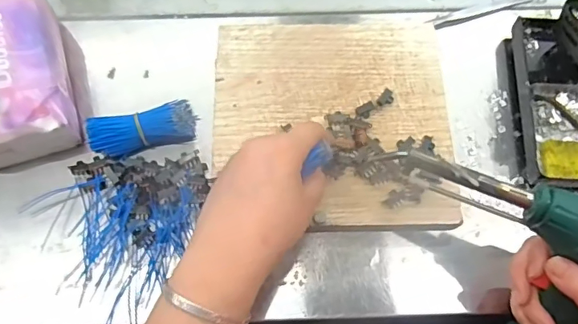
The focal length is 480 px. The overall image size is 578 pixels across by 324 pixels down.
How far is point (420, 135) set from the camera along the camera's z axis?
0.43 metres

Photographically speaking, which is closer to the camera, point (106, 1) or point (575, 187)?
point (575, 187)

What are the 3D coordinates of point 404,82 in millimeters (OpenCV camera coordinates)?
(107, -74, 450)

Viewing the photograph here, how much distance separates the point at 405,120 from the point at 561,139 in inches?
5.66

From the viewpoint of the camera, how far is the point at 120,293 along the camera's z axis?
391mm

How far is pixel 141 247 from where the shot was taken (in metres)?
0.40

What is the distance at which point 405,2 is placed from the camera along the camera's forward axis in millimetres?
498

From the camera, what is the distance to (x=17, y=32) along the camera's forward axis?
1.350 feet

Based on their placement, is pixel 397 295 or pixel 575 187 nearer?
pixel 575 187

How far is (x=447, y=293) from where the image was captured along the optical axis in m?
0.49

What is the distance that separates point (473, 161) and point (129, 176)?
1.007ft

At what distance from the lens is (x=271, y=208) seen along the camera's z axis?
1.053ft

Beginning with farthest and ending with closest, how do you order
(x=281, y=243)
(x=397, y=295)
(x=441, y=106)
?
(x=397, y=295) > (x=441, y=106) > (x=281, y=243)

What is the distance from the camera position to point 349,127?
0.43 metres

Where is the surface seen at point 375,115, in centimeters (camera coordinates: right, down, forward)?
(7.8, -4.2, 43.7)

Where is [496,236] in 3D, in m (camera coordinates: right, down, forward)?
(0.178, 0.064, 0.414)

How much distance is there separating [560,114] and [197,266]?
35.6 centimetres

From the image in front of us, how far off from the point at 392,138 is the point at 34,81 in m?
0.31

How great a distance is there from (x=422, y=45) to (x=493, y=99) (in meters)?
0.09

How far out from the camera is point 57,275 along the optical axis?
40.5 centimetres

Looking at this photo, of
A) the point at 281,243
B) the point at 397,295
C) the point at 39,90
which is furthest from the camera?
the point at 397,295

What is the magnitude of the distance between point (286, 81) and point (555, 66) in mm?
250

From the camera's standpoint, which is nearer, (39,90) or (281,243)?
(281,243)
